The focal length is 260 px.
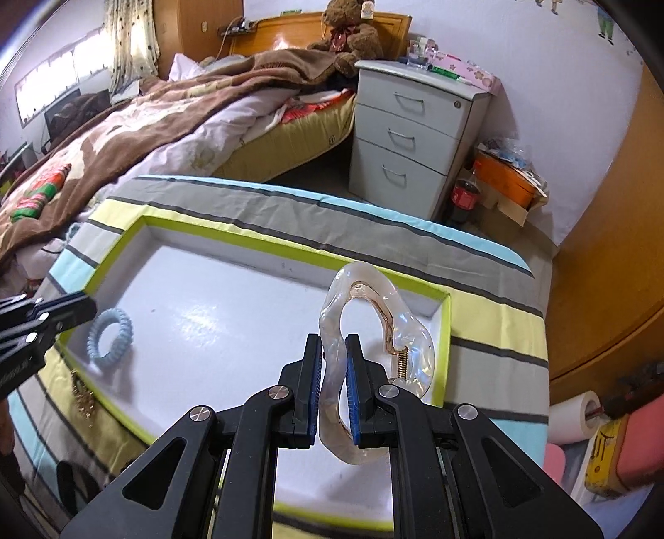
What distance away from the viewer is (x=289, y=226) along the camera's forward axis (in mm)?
232

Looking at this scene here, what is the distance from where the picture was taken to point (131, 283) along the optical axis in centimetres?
18.4

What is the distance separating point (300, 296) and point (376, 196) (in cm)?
89.6

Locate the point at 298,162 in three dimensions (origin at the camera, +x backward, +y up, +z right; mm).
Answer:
(-780, 385, -105)

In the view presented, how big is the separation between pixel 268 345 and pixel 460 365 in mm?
138

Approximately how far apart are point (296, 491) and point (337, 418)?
0.08 metres

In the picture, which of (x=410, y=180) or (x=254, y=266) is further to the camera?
(x=410, y=180)

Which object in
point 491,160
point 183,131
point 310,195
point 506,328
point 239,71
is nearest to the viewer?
point 506,328

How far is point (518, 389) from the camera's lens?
14.7 cm

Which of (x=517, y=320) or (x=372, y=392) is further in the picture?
(x=517, y=320)

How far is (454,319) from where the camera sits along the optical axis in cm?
18.3

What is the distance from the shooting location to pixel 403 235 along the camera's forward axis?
231 mm

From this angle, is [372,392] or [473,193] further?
[473,193]

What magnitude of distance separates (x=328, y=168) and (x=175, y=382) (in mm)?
1156

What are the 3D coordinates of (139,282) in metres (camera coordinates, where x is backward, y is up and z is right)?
(-0.186, -0.003, -0.174)

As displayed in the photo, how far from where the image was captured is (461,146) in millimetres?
669

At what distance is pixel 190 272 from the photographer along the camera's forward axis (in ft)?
0.64

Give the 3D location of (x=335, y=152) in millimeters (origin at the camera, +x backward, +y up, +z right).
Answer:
(-994, 536, 24)

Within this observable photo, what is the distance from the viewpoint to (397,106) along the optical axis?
66.3cm

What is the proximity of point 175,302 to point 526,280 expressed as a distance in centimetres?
33.0

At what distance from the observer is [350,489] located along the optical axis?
0.11 meters

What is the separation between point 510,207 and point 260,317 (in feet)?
3.31

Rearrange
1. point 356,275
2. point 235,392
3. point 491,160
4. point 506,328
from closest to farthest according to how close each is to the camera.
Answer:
point 356,275 → point 235,392 → point 506,328 → point 491,160
